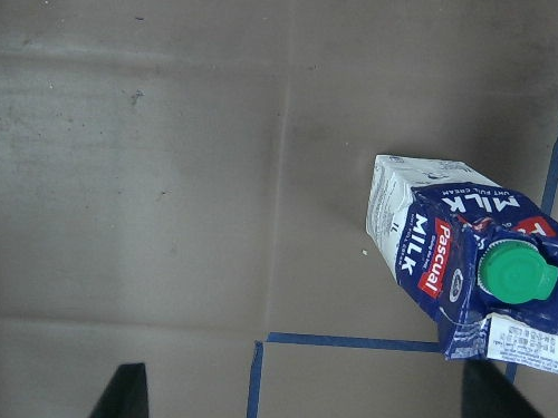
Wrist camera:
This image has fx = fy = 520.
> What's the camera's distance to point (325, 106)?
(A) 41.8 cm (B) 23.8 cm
A
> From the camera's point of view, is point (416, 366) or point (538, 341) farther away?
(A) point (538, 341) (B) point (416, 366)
B
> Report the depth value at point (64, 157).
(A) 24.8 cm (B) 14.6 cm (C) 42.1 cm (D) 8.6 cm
C
